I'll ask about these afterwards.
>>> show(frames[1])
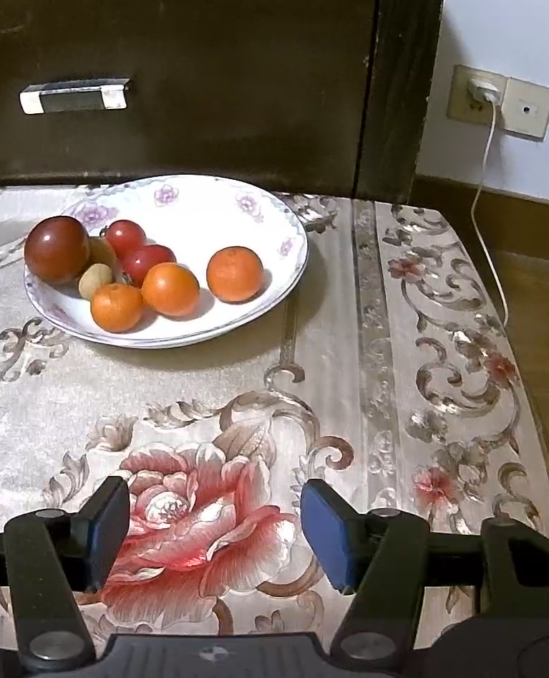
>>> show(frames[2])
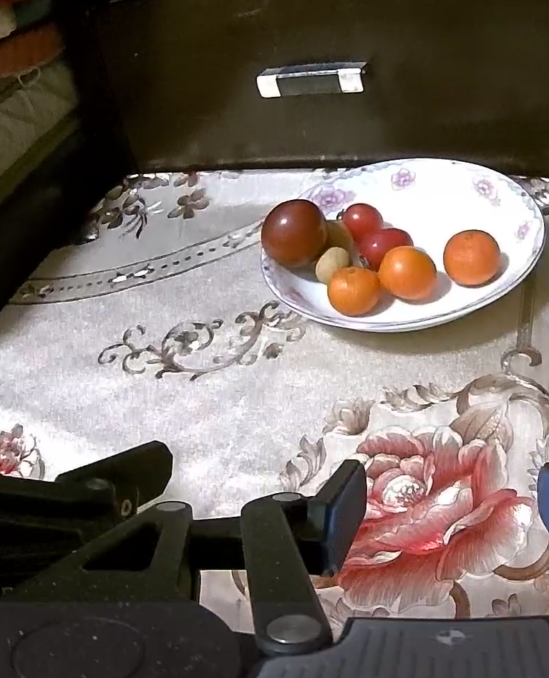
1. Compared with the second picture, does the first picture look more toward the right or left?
right
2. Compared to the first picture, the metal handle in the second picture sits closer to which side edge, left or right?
right
